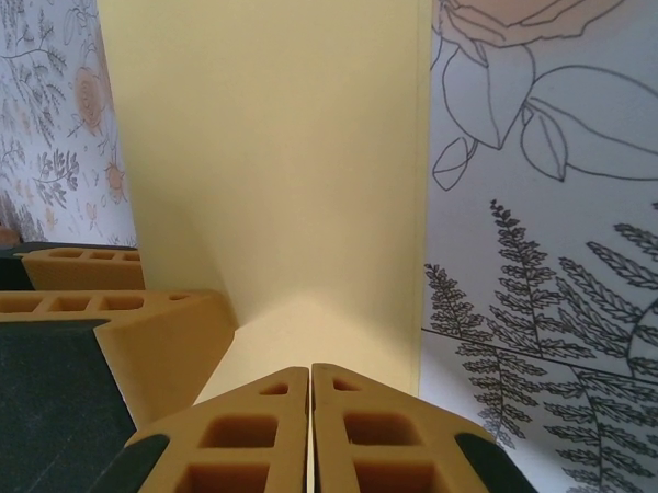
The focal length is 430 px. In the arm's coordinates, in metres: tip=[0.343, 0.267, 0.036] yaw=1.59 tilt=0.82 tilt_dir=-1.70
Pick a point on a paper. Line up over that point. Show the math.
Paper: at (286, 132)
Where the gripper would land: (368, 349)
Gap right in the image ≈ -0.025 m
Gap up in the image ≈ 0.050 m
Image right, in the arm's axes = (cos(yaw), sin(yaw)) = (cos(1.59), sin(1.59)) = (-0.019, 1.000)
Image up, in the arm's axes = (-sin(yaw), cos(yaw)) = (-1.000, -0.019)
Move = gap right * image right + gap up * image up = -0.025 * (-0.019, 1.000) + 0.050 * (-1.000, -0.019) = (-0.050, -0.026) m
New position = tip + move = (0.343, 0.267) + (-0.050, -0.026) = (0.293, 0.241) m
Distance to move = sqrt((-0.050)^2 + (-0.026)^2) = 0.056 m
Already lined up (within 0.02 m)? 0.056 >= 0.02, so no
